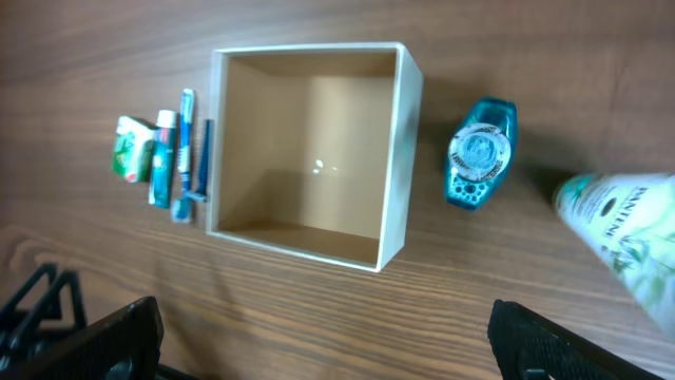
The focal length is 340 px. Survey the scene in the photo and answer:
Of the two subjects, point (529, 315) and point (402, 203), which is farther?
point (402, 203)

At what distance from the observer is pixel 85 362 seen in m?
0.065

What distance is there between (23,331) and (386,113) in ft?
1.404

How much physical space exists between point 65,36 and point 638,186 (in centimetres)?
78.0

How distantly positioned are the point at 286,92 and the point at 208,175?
0.542ft

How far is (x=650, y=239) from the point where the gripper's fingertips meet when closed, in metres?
0.158

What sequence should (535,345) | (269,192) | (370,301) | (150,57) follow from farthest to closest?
(150,57) > (269,192) > (370,301) > (535,345)

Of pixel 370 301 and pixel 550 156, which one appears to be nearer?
pixel 550 156

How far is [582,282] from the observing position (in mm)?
314

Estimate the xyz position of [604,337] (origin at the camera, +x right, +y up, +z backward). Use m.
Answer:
(0.248, -0.136, -0.310)

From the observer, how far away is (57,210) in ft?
2.037

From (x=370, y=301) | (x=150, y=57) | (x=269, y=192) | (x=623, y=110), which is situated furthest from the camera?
(x=150, y=57)

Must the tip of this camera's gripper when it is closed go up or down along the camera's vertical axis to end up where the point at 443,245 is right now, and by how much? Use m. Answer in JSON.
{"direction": "down", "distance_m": 0.025}

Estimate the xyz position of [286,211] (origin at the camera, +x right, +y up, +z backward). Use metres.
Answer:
(-0.060, -0.029, -0.430)

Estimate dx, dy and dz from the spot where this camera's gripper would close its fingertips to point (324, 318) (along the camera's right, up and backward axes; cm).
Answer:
(-1.2, -12.5, -32.7)

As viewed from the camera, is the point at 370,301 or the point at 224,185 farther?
the point at 370,301

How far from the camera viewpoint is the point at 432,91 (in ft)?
1.160

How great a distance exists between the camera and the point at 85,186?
0.584m

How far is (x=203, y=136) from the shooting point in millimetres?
475

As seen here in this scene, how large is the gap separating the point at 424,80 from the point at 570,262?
0.736 feet

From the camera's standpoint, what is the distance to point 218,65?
33.3cm

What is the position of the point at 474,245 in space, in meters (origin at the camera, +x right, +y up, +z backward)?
(0.143, -0.058, -0.349)

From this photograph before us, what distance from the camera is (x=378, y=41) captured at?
37.2cm

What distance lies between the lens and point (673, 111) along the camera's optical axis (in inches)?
11.06

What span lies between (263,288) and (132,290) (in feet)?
0.853

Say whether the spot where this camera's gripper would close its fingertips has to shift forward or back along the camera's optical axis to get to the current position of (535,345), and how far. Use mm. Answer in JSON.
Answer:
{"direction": "back", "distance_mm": 19}

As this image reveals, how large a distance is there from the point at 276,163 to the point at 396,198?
18.2 centimetres
